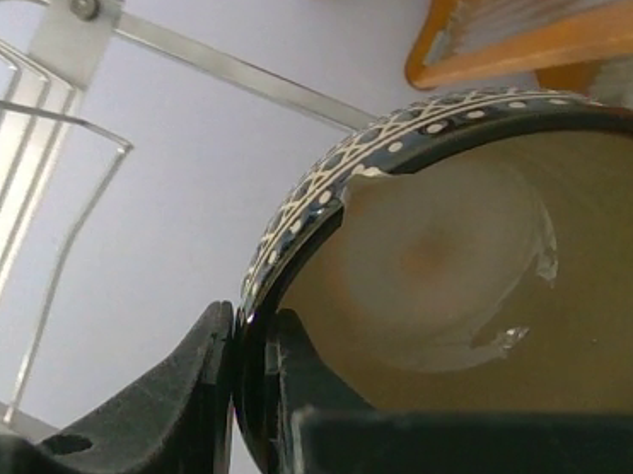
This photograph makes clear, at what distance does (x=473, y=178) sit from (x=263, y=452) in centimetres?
7.6

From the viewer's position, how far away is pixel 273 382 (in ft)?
0.370

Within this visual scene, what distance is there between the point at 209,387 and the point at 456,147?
0.059 metres

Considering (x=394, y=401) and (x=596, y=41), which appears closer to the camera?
(x=394, y=401)

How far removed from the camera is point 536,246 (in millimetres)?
164

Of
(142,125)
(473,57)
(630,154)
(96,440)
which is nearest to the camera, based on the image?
(96,440)

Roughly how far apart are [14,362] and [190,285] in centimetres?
23.5

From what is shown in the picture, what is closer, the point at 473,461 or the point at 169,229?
the point at 473,461

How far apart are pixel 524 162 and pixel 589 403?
0.214 feet

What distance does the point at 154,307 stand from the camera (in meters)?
0.759

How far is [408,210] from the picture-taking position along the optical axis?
0.159 meters

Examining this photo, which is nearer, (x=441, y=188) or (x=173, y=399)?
(x=173, y=399)

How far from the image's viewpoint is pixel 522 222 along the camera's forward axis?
161 mm

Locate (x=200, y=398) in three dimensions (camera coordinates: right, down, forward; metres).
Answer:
(-0.016, 0.022, 0.093)

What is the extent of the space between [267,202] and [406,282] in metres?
0.575

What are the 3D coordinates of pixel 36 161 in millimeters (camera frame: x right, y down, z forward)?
(-139, -38, 325)

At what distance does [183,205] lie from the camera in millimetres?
734

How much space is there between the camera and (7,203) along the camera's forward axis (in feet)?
1.066

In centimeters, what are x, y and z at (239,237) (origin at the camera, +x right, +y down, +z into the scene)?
(-8.6, 0.1, 74.2)

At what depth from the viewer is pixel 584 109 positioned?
121 millimetres

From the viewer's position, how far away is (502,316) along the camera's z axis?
0.171 meters

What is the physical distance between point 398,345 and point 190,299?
61.3 centimetres

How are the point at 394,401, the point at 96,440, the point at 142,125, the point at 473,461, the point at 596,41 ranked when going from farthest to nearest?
the point at 142,125, the point at 596,41, the point at 394,401, the point at 96,440, the point at 473,461
